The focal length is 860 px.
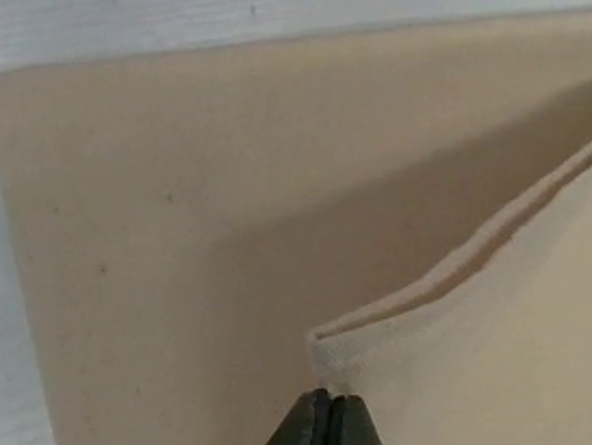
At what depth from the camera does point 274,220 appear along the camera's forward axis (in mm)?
234

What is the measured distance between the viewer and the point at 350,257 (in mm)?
240

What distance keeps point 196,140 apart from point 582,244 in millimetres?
114

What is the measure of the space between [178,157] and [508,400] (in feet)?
0.389

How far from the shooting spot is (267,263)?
0.775 ft

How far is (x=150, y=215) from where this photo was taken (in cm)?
22.8

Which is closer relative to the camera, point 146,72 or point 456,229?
point 146,72

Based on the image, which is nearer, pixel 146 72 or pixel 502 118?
pixel 146 72

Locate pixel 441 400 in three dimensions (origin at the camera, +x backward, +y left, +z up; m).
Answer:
(-0.244, -0.043, -0.052)

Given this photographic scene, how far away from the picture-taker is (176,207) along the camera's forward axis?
229 mm

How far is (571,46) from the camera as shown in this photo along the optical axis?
0.797 ft

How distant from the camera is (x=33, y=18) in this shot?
0.706ft

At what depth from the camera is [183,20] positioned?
222mm

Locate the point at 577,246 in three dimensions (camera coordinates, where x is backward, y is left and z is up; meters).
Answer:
(-0.245, -0.083, -0.007)

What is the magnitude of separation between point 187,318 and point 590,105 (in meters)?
0.131

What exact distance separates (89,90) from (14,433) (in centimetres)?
9.3

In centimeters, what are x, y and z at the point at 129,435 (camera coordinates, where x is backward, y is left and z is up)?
(-23.6, 4.6, -5.9)

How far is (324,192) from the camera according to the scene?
9.29 inches

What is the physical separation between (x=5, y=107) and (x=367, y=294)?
0.106 metres

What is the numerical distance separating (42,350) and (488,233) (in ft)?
0.418
